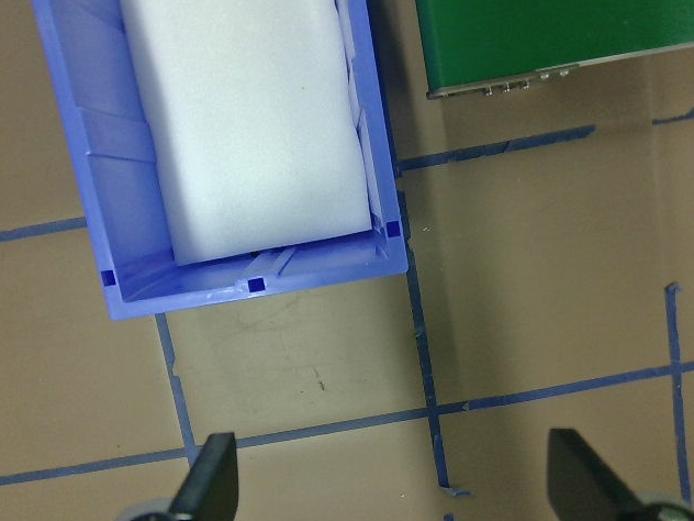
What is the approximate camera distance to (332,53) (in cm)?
40.9

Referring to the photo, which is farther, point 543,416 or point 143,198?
point 543,416

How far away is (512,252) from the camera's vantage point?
0.47 meters

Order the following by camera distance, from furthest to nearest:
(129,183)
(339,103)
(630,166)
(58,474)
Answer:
1. (58,474)
2. (630,166)
3. (339,103)
4. (129,183)

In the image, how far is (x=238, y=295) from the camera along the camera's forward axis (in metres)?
0.34

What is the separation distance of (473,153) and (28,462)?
52.4cm

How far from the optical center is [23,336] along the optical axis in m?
0.48

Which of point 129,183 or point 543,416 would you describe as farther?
point 543,416

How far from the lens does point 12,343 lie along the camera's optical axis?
0.48 meters

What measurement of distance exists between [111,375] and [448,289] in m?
0.33

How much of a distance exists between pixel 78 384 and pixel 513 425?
0.42 meters

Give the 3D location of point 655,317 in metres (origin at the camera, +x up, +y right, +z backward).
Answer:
(-0.053, 0.289, -0.475)

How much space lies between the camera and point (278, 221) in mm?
430

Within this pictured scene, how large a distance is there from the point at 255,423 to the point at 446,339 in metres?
0.20

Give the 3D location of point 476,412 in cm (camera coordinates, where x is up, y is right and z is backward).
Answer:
(-14.7, 12.5, -49.1)

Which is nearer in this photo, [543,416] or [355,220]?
[355,220]

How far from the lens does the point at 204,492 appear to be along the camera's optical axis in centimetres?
11.2

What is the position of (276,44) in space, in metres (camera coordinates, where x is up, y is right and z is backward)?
(0.174, -0.057, -0.409)

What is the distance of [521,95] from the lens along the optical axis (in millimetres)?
445

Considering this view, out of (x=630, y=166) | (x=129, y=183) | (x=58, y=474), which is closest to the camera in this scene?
(x=129, y=183)

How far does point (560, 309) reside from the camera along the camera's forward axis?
1.556 feet

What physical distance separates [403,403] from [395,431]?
0.03m

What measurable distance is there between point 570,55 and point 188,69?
296mm
